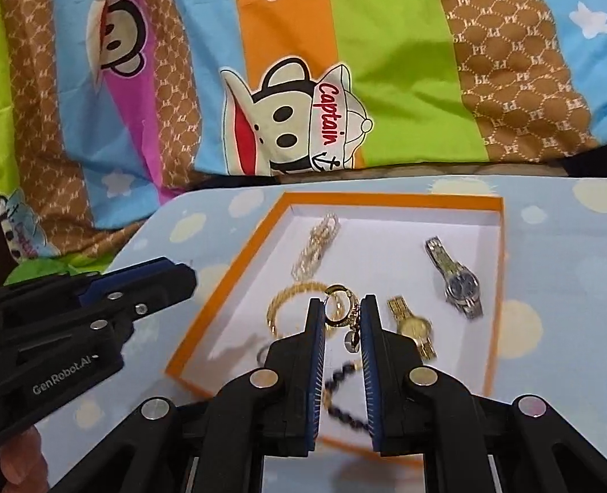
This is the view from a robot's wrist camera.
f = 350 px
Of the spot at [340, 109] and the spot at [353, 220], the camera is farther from the spot at [340, 109].
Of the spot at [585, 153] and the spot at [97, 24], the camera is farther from the spot at [97, 24].
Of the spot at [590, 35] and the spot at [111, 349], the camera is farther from the spot at [590, 35].
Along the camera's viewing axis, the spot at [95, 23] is 442 mm out.
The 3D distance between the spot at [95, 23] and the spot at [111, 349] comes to 614 mm.
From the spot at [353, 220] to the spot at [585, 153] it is 286 mm.
